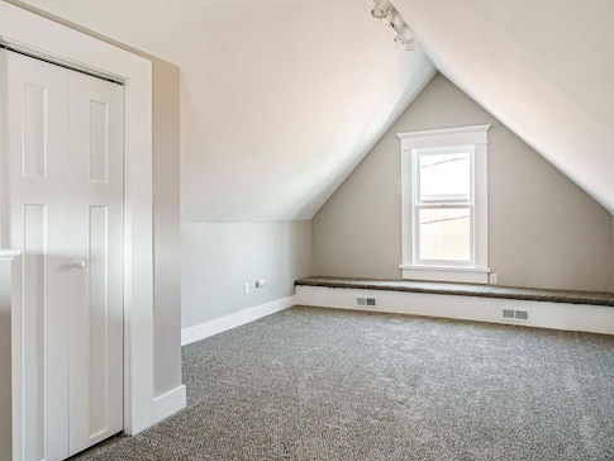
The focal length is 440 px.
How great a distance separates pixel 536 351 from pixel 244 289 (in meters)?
2.72

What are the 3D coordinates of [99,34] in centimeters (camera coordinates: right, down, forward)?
(-97, -91, 203)

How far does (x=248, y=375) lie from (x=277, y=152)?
1869 millimetres

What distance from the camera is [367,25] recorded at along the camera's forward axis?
3248 mm

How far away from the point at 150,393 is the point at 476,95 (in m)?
3.66

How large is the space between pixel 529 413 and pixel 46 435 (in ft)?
7.71

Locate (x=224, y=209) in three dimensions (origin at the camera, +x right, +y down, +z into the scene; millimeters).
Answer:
(-760, -194, 4042)

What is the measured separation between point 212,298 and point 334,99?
6.99 ft

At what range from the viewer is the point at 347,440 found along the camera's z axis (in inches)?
82.6

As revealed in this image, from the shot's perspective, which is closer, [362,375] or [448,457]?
[448,457]

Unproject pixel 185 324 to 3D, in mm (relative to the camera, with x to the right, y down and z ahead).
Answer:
(-1043, 809, 3783)

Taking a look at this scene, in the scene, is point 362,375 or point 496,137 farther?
point 496,137

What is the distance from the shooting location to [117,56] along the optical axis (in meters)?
2.10

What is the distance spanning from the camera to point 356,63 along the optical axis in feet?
11.7

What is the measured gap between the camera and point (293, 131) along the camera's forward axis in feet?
12.2

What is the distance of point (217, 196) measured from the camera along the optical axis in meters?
3.77

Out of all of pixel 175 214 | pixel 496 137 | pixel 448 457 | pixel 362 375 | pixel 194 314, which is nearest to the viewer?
pixel 448 457

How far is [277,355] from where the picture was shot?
3430 mm

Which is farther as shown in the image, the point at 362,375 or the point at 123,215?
the point at 362,375

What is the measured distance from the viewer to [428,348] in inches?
140

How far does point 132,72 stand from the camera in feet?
7.13

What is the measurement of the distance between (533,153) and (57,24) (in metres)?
4.42

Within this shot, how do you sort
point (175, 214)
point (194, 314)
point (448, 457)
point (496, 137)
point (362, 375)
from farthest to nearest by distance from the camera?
point (496, 137) > point (194, 314) > point (362, 375) > point (175, 214) > point (448, 457)
